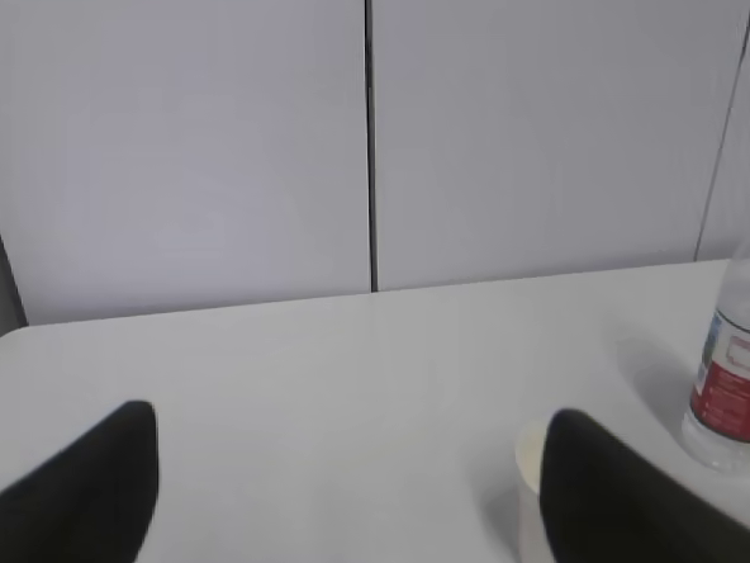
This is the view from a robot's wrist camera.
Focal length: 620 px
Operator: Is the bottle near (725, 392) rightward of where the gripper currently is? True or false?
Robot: true
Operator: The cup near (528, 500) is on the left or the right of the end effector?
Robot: From what I can see, right.
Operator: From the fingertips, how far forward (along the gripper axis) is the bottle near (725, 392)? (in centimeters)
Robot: Looks like 28.1cm.
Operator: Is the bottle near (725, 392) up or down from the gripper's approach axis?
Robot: The gripper should go down.
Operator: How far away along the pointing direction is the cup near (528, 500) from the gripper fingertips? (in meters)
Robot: 0.193m along the approach axis.
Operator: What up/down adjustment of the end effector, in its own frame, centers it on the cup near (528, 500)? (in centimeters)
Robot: Move 18.4cm down.
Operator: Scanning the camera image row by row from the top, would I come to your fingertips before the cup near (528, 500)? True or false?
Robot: True.
